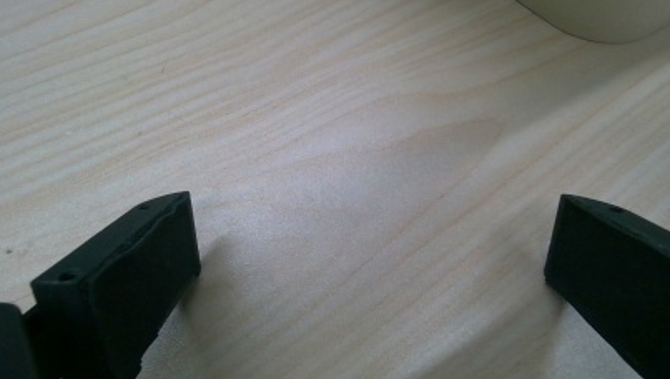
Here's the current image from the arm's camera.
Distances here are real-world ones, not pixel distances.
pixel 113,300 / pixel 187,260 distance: 22 millimeters
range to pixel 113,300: 61 millimeters
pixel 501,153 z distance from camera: 112 millimeters
